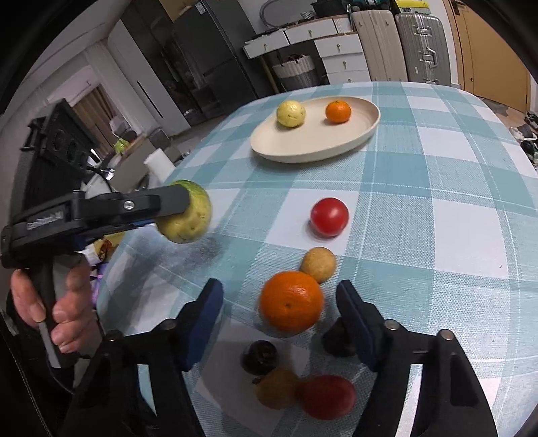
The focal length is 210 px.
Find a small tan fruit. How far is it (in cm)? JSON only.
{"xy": [317, 264], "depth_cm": 13.7}
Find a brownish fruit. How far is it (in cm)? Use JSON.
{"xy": [277, 388], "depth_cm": 9.4}
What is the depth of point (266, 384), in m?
0.098
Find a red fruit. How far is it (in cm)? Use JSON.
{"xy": [328, 396], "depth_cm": 8.1}
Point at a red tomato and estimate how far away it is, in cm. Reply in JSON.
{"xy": [329, 216], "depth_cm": 15.4}
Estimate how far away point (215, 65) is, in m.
1.502
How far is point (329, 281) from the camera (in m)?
0.148
